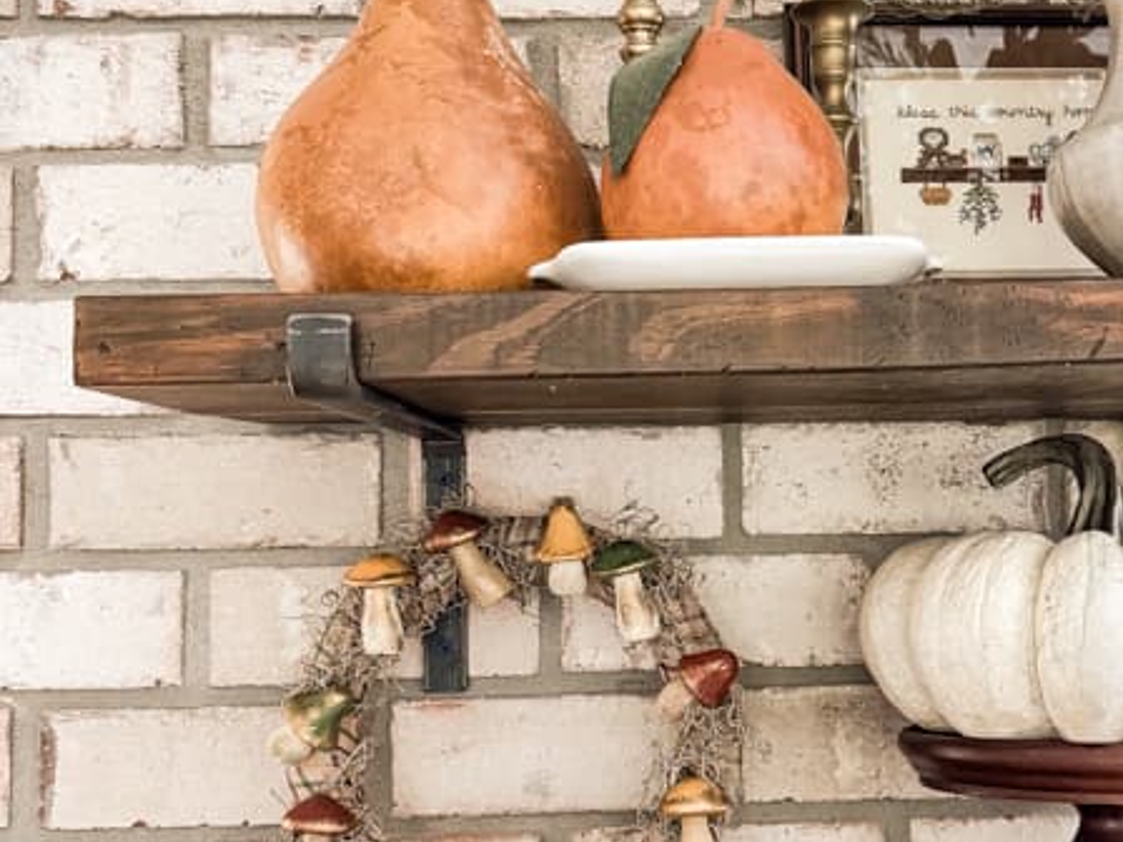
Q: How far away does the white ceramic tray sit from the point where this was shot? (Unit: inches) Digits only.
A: 45.3
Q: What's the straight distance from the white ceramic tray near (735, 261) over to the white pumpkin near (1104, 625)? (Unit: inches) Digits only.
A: 10.9
